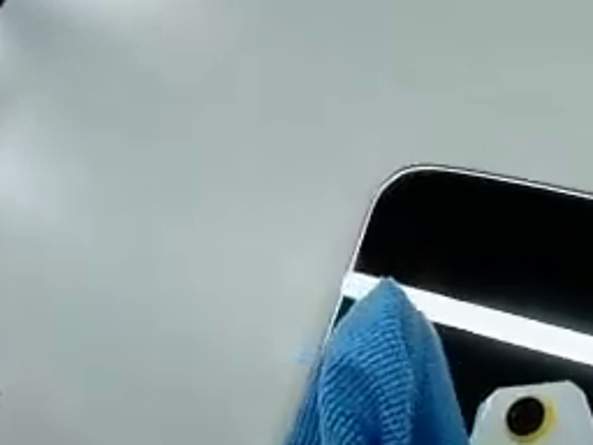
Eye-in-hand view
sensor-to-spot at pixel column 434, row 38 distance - 178 mm
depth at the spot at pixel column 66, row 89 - 299 mm
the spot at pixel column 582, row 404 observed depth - 103 mm
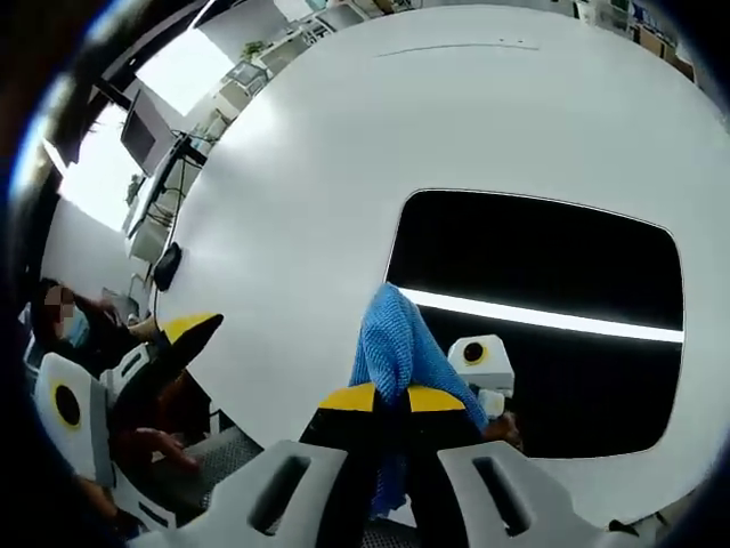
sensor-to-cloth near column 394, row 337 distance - 102 mm
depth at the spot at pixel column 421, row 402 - 82 mm
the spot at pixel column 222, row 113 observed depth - 2636 mm
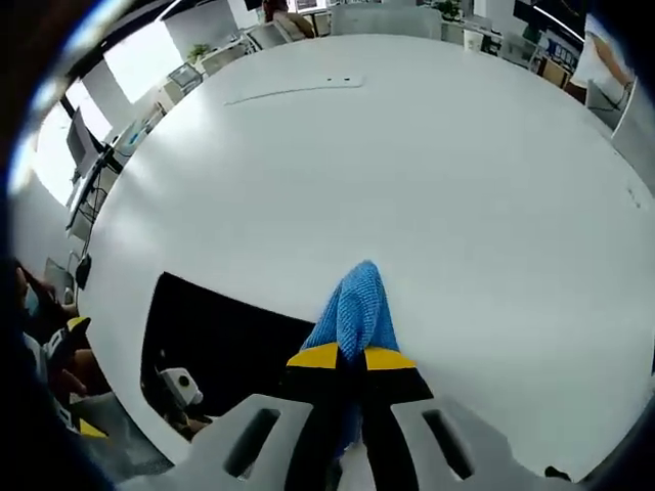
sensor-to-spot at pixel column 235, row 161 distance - 225 mm
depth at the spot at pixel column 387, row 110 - 231 mm
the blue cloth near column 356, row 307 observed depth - 96 mm
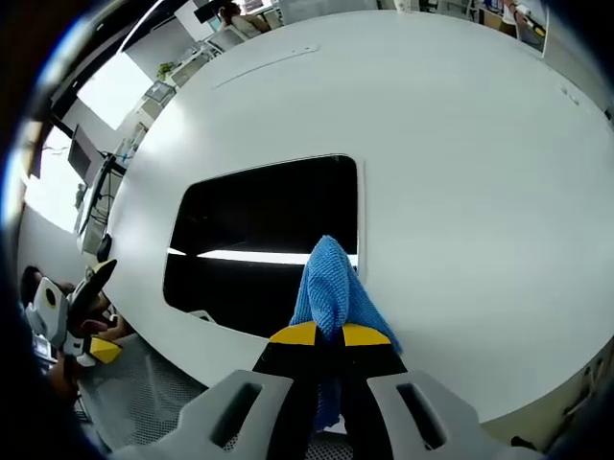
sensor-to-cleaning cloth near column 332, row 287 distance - 101 mm
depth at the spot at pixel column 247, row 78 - 319 mm
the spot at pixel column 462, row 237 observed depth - 123 mm
